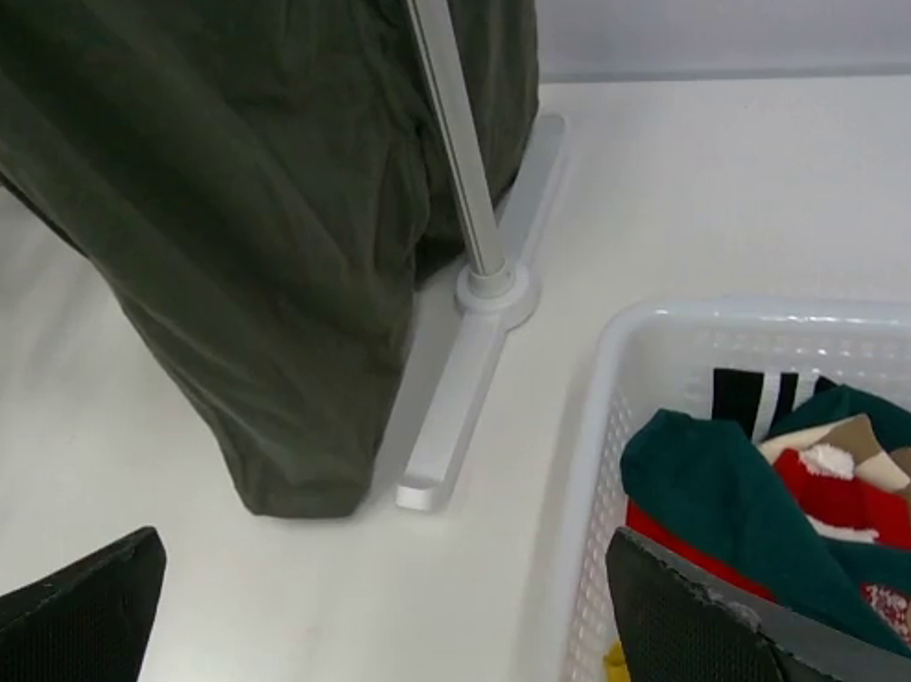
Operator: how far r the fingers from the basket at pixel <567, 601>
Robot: approx 21.7 cm
